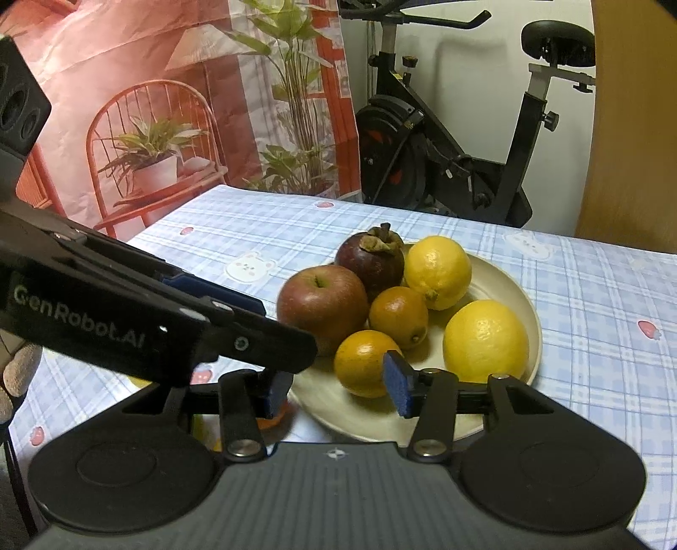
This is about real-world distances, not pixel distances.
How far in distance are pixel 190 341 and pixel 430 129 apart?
1037mm

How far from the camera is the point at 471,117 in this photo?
102.7 cm

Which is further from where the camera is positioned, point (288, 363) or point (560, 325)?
point (560, 325)

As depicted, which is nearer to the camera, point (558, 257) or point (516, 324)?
point (516, 324)

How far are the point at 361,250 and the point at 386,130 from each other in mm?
970

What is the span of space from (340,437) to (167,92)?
0.908 metres

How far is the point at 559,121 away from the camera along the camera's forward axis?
74.5 centimetres

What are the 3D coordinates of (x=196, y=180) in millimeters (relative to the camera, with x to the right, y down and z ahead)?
(-413, -298, 838)

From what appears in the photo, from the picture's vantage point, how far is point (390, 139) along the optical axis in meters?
1.042

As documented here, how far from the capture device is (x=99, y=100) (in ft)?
1.828

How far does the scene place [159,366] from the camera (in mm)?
72

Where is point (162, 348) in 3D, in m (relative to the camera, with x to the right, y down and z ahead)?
(-0.045, 0.018, 0.072)

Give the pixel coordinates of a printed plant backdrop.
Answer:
(169,106)

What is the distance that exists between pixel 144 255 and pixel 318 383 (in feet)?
0.428

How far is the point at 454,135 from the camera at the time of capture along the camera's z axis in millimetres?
1124

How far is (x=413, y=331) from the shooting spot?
192 millimetres

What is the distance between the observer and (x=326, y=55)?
2.791 ft

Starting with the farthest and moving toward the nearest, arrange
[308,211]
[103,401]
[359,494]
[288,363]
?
[308,211], [103,401], [288,363], [359,494]
